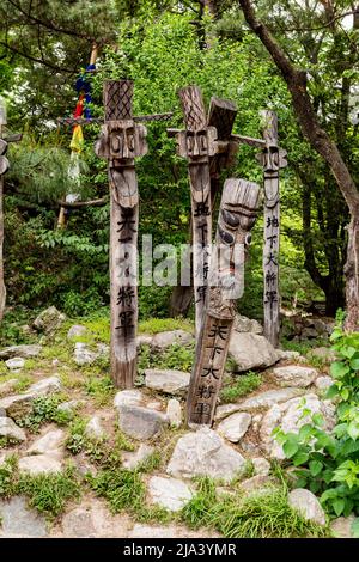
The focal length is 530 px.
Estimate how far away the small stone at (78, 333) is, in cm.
717.2
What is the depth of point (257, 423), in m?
5.20
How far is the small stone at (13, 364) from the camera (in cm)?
616.4
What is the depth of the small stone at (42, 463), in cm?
432.8
